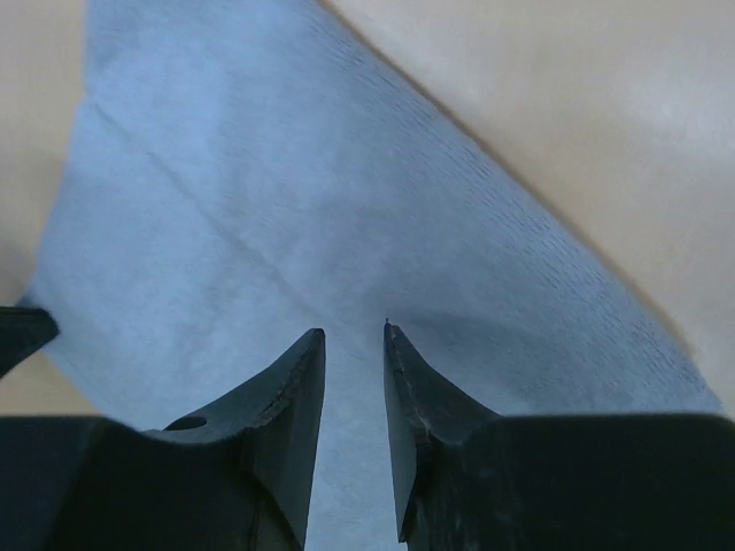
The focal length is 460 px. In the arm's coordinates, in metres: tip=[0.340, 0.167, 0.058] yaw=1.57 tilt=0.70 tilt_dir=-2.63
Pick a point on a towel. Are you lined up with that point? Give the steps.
Towel: at (287, 195)
Spot straight below the gripper: (377, 316)
Offset right in the picture ≈ -0.037 m
Offset up in the picture ≈ 0.043 m
Picture right, in the arm's axes = (cos(yaw), sin(yaw)) = (cos(1.57), sin(1.57)) = (0.001, 1.000)
Picture up, in the arm's axes = (-sin(yaw), cos(yaw)) = (-1.000, 0.001)
Move = offset right × picture right + offset up × picture up = -0.037 × (0.001, 1.000) + 0.043 × (-1.000, 0.001) = (-0.043, -0.037) m
Goal = tip + move = (0.340, 0.167) + (-0.043, -0.037) = (0.297, 0.130) m
Distance to move = √((-0.043)² + (-0.037)²) = 0.057 m
Lined up (within 0.02 m)? 0.057 ≥ 0.02, so no
